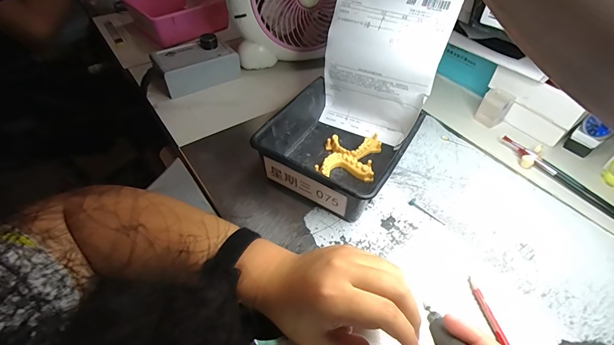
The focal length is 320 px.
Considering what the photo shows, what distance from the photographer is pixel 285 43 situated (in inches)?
23.27

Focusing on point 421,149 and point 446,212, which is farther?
point 421,149

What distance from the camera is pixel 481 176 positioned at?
1.454 feet

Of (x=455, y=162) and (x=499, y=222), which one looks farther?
(x=455, y=162)

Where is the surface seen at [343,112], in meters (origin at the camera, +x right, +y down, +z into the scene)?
(0.057, -0.094, 0.504)

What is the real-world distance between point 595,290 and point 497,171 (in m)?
0.173

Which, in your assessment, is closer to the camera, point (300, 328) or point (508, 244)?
point (300, 328)

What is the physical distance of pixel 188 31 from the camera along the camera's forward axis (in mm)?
676

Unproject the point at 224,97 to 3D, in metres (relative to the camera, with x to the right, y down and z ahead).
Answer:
(-0.153, -0.137, 0.596)

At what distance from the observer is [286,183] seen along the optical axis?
399 millimetres

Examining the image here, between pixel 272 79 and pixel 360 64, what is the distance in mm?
239

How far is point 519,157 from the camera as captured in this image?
0.464 metres

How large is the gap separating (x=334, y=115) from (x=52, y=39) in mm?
653

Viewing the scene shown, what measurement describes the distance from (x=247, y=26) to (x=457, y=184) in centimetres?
42.0

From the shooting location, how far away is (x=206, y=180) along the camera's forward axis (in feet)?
1.358

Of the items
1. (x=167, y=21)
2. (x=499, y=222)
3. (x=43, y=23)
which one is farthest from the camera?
(x=43, y=23)

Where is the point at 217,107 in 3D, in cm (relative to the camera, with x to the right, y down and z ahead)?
(-16.4, -11.9, 59.2)

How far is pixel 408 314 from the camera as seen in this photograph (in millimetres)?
235

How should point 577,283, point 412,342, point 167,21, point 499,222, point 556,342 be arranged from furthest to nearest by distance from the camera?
1. point 167,21
2. point 499,222
3. point 577,283
4. point 556,342
5. point 412,342

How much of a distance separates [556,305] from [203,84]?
1.854ft

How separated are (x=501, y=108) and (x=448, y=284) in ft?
0.996

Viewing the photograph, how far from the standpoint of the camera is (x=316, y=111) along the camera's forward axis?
0.494m

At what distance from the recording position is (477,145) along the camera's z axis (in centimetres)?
50.3
